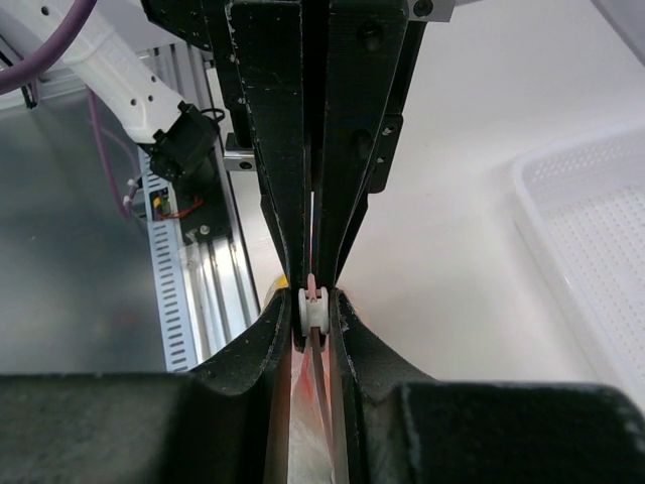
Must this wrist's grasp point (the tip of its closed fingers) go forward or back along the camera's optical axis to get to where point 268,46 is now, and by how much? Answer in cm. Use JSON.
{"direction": "back", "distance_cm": 3.5}

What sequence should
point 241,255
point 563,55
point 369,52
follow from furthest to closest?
point 563,55 → point 241,255 → point 369,52

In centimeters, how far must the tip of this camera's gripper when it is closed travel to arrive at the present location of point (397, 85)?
9.0

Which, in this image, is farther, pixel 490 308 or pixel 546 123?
pixel 546 123

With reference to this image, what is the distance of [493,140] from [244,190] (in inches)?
15.36

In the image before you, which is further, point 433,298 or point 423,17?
point 433,298

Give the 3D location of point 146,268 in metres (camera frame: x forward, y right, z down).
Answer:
(0.553, -0.247, 0.033)

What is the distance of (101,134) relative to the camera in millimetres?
643

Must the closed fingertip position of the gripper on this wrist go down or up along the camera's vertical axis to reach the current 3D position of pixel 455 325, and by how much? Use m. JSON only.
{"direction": "down", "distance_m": 0.082}

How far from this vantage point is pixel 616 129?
484mm

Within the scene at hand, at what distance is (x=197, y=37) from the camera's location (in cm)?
23.9

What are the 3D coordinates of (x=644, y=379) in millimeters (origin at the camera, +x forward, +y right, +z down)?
(467, 385, 160)

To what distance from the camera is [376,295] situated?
20.63 inches

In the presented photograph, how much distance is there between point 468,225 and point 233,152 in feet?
1.462

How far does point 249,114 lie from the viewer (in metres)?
0.127

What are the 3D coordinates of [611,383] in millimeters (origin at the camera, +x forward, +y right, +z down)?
(440, 326, 156)

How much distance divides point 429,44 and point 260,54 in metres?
0.678

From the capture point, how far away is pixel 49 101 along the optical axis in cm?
68.3

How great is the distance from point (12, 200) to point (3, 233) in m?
0.057

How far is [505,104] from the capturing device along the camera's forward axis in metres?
0.633

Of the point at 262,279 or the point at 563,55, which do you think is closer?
the point at 262,279

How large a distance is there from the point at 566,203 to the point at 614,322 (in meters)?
0.171

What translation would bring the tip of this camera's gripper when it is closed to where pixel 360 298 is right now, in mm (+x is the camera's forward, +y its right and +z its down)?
(375, 54, 51)

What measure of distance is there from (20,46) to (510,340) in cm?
85.1

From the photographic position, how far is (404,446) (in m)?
0.036

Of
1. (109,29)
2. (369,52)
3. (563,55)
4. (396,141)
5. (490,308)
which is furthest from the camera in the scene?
(563,55)

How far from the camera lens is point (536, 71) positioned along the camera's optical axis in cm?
65.5
